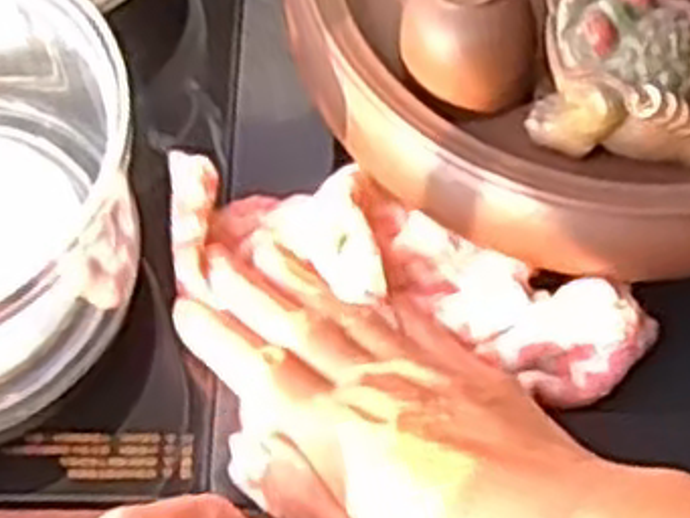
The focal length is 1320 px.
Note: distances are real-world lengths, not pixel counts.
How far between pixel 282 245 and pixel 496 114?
0.307 ft

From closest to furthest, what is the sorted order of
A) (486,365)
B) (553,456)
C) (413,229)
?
(553,456) < (486,365) < (413,229)

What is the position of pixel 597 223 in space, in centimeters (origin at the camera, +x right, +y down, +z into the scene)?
(8.7, -1.2, 45.6)

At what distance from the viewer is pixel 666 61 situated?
17.18 inches

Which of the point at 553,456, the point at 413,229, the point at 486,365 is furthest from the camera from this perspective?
the point at 413,229

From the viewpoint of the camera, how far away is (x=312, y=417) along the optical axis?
1.403 ft

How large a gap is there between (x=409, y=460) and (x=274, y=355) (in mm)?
73

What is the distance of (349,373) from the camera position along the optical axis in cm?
44.3

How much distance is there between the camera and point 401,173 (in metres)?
0.47

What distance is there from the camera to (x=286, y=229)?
0.50 m

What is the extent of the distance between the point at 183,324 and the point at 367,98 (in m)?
0.10

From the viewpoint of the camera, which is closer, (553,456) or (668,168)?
(553,456)

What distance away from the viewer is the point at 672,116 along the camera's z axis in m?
0.43

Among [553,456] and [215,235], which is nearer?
[553,456]

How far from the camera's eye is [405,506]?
1.301 ft

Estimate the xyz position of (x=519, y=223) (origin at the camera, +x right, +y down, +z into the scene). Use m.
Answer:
(0.060, -0.012, 0.459)

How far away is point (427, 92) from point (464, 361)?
9.8 centimetres

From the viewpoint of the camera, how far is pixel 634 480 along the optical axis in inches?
15.11

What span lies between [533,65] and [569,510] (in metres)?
0.17

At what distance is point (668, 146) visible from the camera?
1.451ft

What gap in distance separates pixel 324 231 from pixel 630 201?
0.374 ft

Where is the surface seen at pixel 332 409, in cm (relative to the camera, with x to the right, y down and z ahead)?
(-0.4, 4.8, 42.5)
